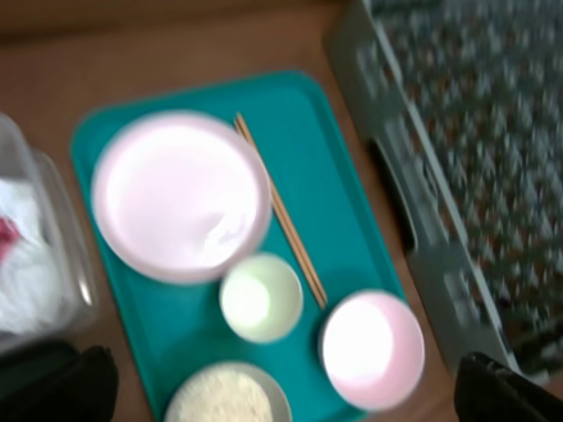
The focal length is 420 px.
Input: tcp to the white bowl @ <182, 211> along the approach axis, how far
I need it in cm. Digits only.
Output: 34.5
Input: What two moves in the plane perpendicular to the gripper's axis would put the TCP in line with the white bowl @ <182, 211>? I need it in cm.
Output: left by 11.7, down by 12.1
